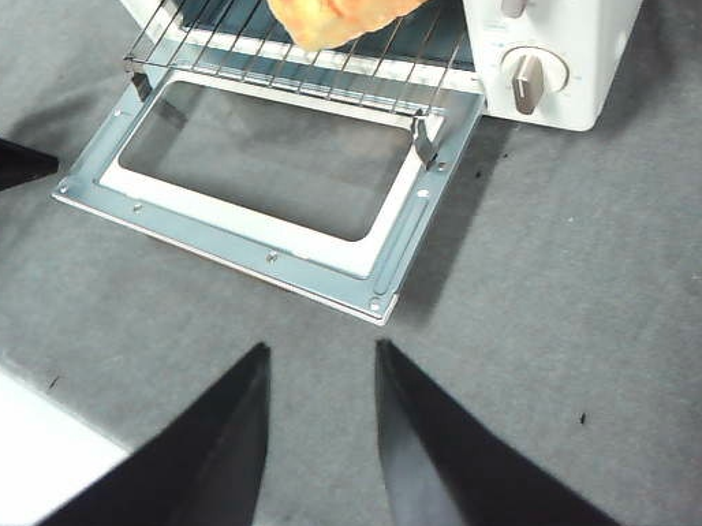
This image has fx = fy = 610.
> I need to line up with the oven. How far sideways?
Left by 1.6 centimeters
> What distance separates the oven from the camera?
46.8 centimeters
